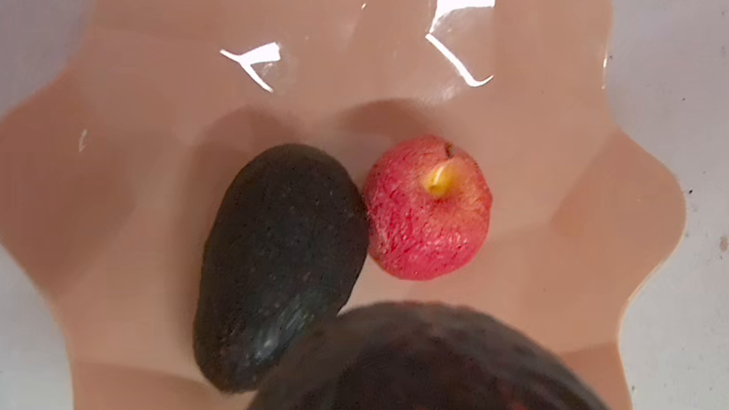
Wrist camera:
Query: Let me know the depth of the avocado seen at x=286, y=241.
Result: 0.219 metres
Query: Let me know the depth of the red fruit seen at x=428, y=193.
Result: 0.243 metres
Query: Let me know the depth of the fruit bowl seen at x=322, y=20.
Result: 0.266 metres
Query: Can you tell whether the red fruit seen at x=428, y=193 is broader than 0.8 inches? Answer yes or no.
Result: Yes
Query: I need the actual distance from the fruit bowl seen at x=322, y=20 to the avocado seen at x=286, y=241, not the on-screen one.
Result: 0.104 metres
